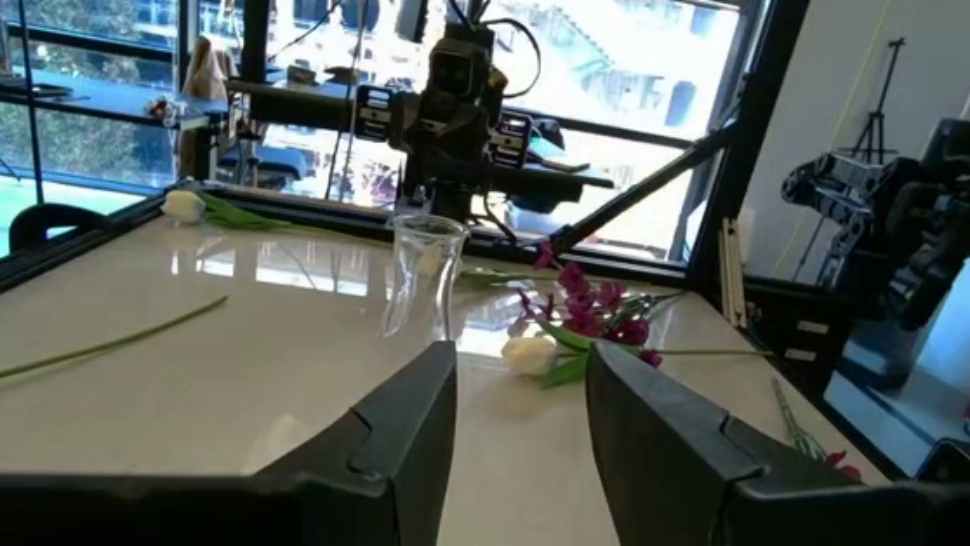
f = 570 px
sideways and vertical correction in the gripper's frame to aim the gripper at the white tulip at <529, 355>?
Right: 34 mm; down: 173 mm
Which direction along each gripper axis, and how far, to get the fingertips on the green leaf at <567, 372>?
Right: 67 mm; down: 191 mm; forward: 319 mm
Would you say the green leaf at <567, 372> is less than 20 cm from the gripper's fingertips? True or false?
False
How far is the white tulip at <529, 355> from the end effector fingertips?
Around 363 mm
